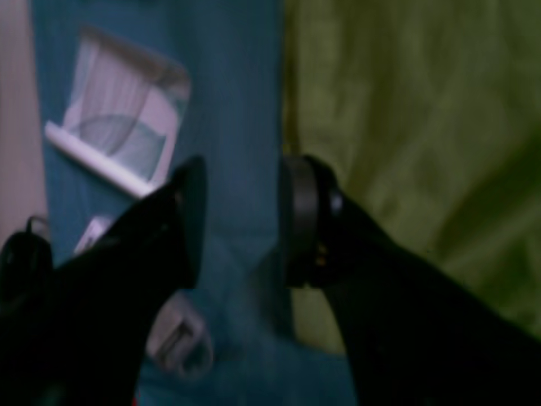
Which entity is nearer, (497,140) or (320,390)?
(497,140)

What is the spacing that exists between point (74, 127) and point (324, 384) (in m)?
0.278

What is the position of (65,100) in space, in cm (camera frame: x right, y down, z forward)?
(-18.1, -9.0, 25.9)

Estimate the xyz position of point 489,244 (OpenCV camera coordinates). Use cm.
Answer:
(10.1, 1.9, 14.6)

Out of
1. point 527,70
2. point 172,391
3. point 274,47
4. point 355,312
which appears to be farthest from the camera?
point 172,391

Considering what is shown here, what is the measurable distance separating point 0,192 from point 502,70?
0.440 m

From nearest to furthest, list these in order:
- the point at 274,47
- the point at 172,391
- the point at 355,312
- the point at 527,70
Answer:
the point at 355,312 < the point at 527,70 < the point at 274,47 < the point at 172,391

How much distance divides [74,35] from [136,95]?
9.1 cm

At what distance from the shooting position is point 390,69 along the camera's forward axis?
156 millimetres

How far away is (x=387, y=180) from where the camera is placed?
0.162 m

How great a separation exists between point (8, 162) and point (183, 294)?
0.837 ft

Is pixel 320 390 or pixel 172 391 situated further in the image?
pixel 172 391

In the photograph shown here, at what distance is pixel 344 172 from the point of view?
0.558 feet

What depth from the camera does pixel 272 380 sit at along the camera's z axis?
19.8 centimetres

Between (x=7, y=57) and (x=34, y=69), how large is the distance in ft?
0.159

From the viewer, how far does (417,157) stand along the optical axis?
0.509ft

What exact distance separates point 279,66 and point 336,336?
160 mm

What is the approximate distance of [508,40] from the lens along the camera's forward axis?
136 mm

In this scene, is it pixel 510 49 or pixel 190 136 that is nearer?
pixel 510 49

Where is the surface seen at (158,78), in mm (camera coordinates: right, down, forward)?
(-80, -89, 216)

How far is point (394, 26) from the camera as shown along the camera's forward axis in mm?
154

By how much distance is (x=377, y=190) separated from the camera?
0.164m

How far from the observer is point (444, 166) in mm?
151
